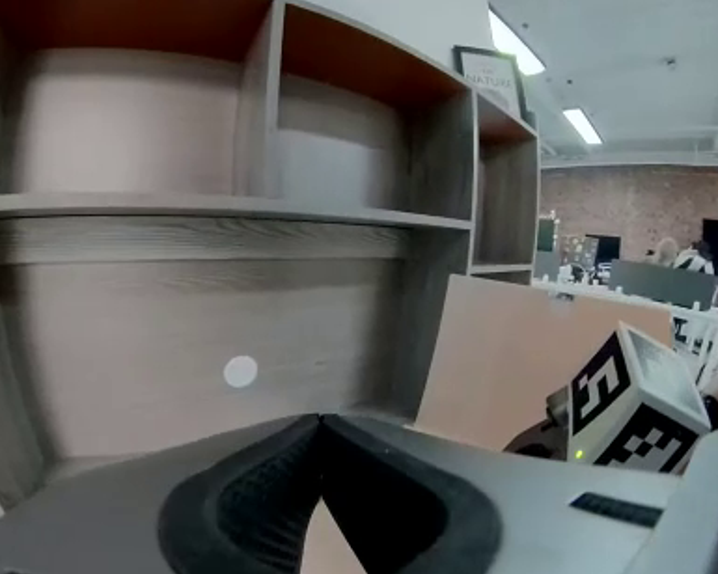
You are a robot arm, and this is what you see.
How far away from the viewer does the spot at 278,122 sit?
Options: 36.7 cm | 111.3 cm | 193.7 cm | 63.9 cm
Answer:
36.7 cm
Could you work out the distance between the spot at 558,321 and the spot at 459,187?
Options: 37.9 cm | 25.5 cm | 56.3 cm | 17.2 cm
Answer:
25.5 cm
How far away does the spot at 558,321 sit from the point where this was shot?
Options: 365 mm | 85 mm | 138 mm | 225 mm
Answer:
365 mm
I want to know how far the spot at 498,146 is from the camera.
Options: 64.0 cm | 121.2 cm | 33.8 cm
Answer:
64.0 cm
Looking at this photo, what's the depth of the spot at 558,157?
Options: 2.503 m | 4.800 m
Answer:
4.800 m
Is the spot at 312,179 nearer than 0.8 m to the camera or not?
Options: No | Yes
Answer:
Yes
